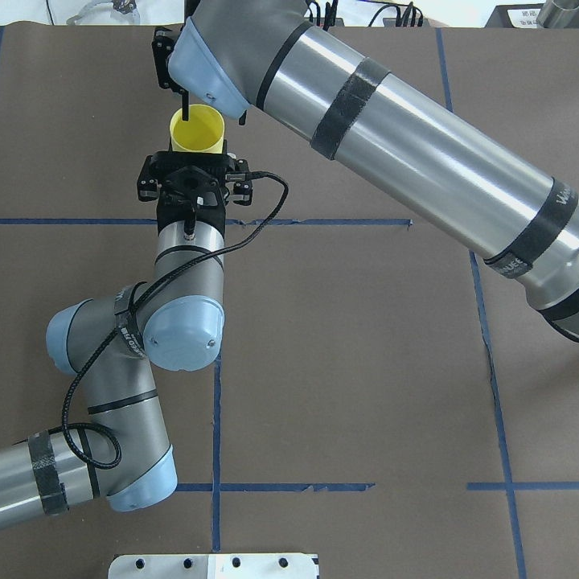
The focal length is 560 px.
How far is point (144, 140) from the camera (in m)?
0.947
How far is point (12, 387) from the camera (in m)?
0.801
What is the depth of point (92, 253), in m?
0.881
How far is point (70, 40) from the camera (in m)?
1.025
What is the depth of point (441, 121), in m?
0.408
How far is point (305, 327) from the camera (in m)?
0.838
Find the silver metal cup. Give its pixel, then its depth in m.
(553, 14), 1.077 m
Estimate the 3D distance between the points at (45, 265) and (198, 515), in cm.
43.2
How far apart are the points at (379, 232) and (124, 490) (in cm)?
55.7
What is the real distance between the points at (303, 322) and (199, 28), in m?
0.500
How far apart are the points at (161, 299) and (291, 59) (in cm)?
25.0
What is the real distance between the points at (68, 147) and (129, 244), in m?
0.208
